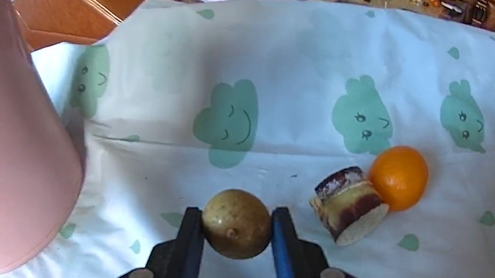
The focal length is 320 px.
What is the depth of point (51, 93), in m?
0.240
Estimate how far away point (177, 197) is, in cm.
17.3
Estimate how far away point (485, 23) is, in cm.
225.5
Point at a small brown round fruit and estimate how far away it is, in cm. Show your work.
Position in the image: (236, 224)
Endpoints: (236, 189), (236, 259)
Size in the image = 259 − 189 = 70 px
Real size ≈ 2.5 cm
Distance = focal length × real size / size in the image = 320 × 2.5 / 70 = 11.4 cm
